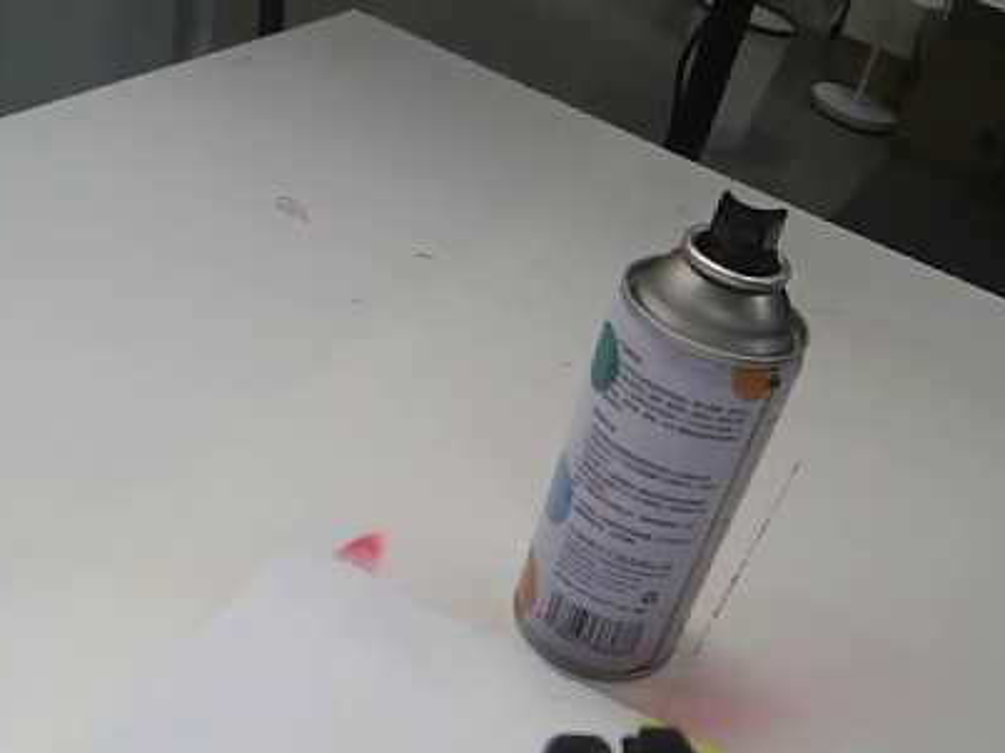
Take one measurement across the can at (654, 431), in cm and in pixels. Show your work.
Actual span ~ 5.8 cm
Edges: (582, 401), (752, 473)
Span in pixels = sqrt((752 - 582)**2 + (473 - 401)**2) = 185 px
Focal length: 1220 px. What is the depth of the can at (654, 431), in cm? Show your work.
Distance = focal length * actual span / span in pixels = 1220 * 5.8 / 185 = 38.2 cm
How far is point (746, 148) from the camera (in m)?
3.092
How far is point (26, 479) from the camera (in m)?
0.428
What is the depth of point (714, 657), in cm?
45.1
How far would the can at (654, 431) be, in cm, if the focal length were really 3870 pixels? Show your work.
Distance = focal length * actual span / span in pixels = 3870 * 5.8 / 185 = 121.3 cm
